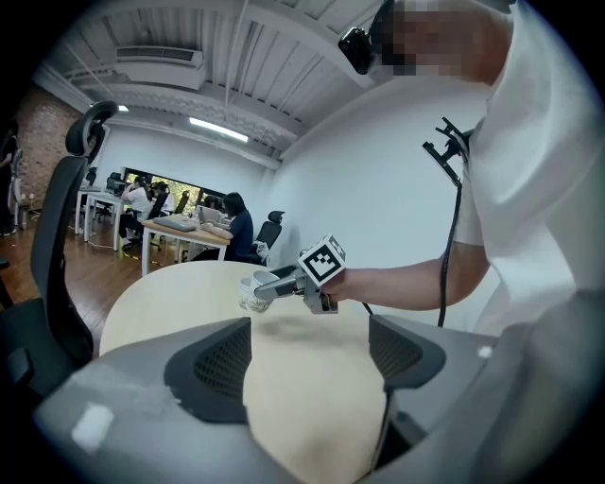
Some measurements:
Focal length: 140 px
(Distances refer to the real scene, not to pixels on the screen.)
Straight-line distance, the spot at (311, 175) to the spot at (314, 302): 181.6 centimeters.
The real-world distance between the spot at (325, 122) and the spot at (289, 245) is approximately 187.5 centimeters.
The distance separating the spot at (408, 147) and the spot at (357, 147) is roughly 53.0 centimeters.
The distance between the lens and the spot at (325, 122) is 170.8 centimeters.
Seen from the camera, the spot at (289, 245) lies at a depth of 183.2 centimeters.
Looking at the spot at (408, 147) and the spot at (357, 147), the one further back is the spot at (357, 147).
Comparing how far the spot at (367, 253) and the spot at (314, 302) are from the camera, the farther is the spot at (367, 253).
